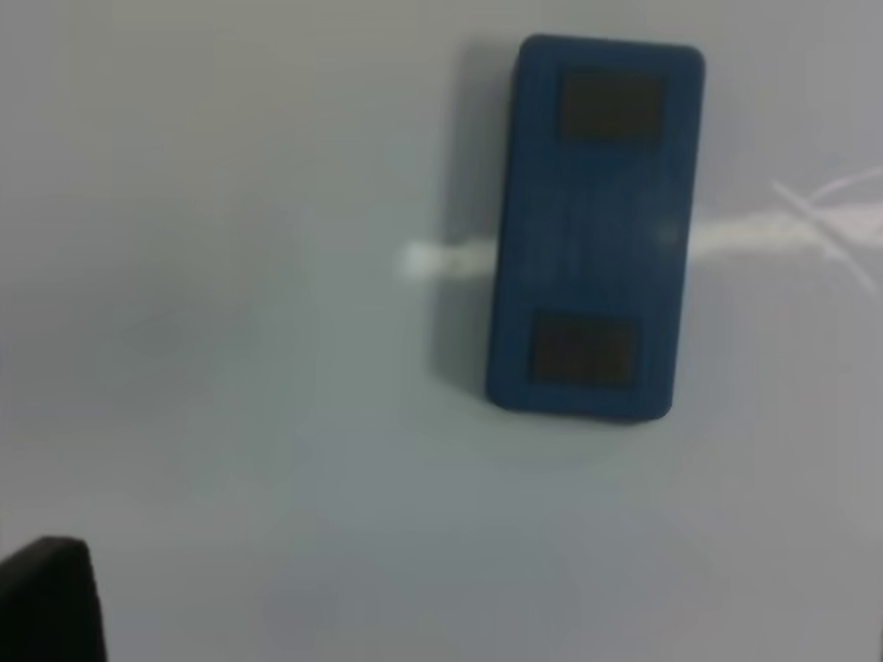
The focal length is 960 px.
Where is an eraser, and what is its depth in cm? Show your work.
Pixel: (597, 227)
Edges: (578, 414), (611, 41)
Size in pixels = √((611 − 578)² + (414 − 41)²) = 374 px
Real size ≈ 10.7 cm
Distance = focal length × real size ÷ size in pixels = 960 × 10.7 ÷ 374 = 27.5 cm
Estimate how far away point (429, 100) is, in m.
0.300
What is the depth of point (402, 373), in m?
0.305
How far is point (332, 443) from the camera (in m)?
0.306
